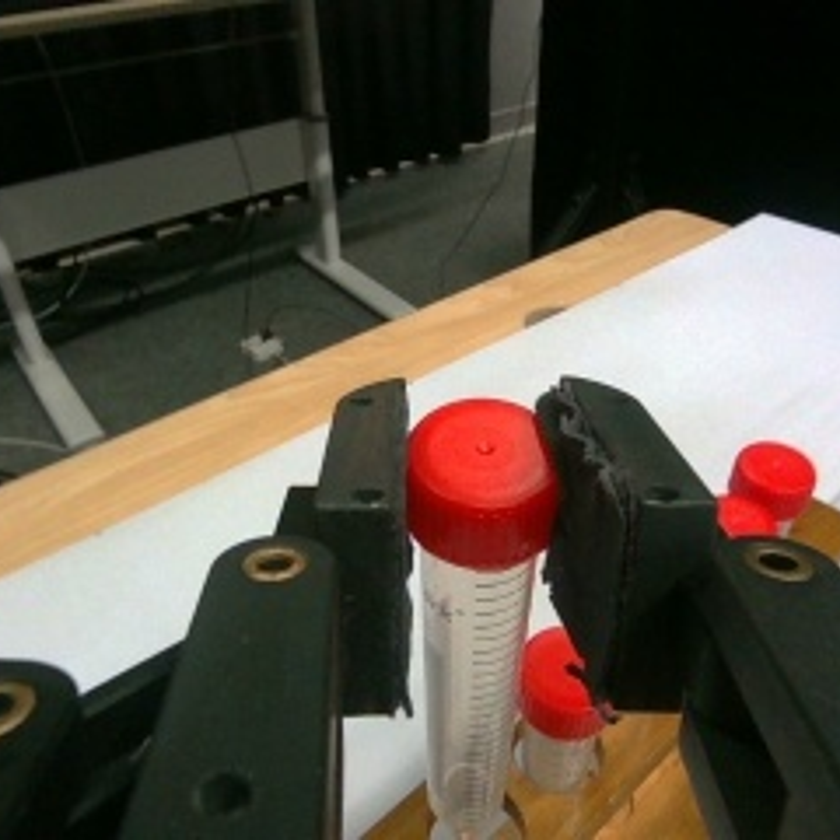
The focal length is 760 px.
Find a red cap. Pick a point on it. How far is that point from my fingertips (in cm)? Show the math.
Where the fingertips would meet: at (474, 471), depth ~ 11.4 cm
Red cap: at (484, 488), depth ~ 8.8 cm
Forward = object depth - fingertip depth = 8.8 - 11.4 = -2.6 cm
Right of the fingertips ~ -0.1 cm
Down from the fingertips ~ 0.0 cm
Distance = sqrt(forward**2 + right**2 + down**2) = sqrt((-2.6)**2 + (-0.1)**2 + 0.0**2) = 2.6 cm
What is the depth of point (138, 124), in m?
1.85
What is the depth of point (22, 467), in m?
1.39
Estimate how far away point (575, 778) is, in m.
0.18
